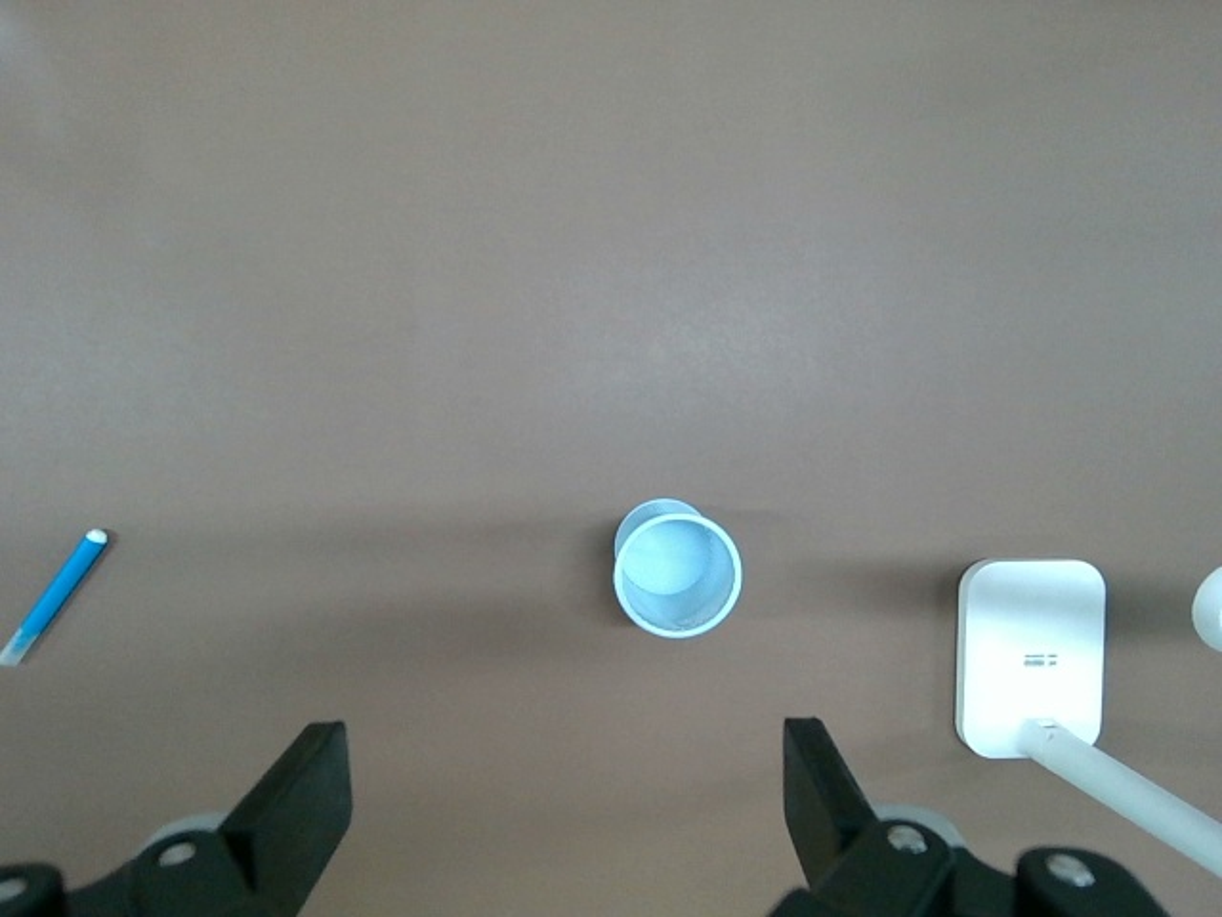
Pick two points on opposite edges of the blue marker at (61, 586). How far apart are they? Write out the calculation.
Real size ~ 13.8 cm
Edges: (7, 663), (102, 531)
Size in the image = sqrt((102 - 7)**2 + (663 - 531)**2) = 163 px
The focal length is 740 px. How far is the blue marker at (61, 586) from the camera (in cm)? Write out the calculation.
Depth = focal length * real size / size in the image = 740 * 13.8 / 163 = 62.7 cm
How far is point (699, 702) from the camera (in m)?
0.623
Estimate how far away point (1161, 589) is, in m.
0.624
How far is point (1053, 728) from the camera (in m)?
0.593
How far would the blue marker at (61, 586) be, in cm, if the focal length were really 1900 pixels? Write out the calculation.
Depth = focal length * real size / size in the image = 1900 * 13.8 / 163 = 160.9 cm
